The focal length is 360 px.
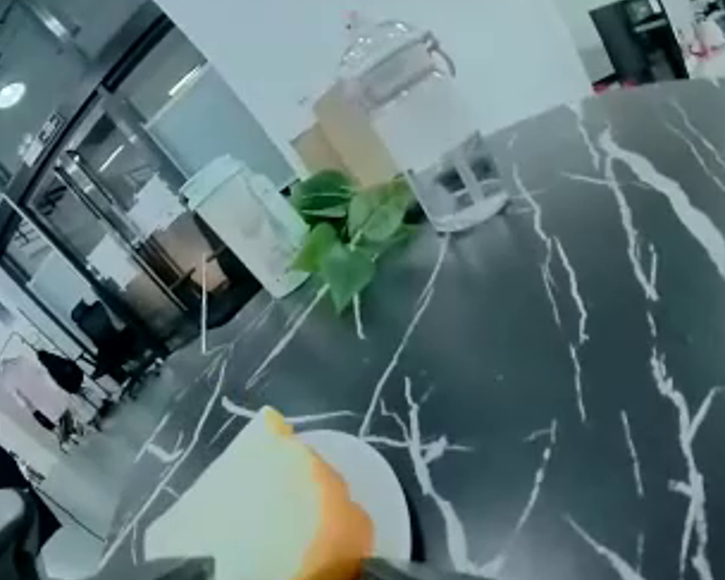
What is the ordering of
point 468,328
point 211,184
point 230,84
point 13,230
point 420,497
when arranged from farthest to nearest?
point 13,230, point 230,84, point 211,184, point 468,328, point 420,497

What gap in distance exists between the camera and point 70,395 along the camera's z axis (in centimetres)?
319.3

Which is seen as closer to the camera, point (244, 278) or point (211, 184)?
point (211, 184)

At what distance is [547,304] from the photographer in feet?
0.669

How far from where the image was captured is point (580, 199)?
11.10 inches

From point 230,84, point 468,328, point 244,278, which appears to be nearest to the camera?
point 468,328

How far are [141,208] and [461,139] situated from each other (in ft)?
12.364

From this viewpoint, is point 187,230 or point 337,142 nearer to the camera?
point 337,142

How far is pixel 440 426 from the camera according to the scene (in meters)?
0.167

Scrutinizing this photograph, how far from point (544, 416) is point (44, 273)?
4.996 metres

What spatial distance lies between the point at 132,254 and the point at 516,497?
4.117 meters

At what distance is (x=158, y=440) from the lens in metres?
0.330

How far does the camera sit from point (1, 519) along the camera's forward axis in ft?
0.322

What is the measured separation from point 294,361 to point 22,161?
4.415 m

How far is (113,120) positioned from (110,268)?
1565mm

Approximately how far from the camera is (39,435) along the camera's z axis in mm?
3092

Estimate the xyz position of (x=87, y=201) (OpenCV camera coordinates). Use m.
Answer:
(-2.742, -1.074, 3.098)

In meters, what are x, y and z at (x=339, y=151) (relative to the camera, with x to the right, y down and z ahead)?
(-0.149, -1.076, 2.843)

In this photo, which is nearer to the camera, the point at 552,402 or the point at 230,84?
the point at 552,402

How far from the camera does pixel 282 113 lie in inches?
110.16

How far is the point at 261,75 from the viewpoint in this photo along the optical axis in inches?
104.99

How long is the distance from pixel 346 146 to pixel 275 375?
109.52 inches

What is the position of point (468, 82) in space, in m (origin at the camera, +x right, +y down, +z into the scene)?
(0.838, -1.583, 2.737)
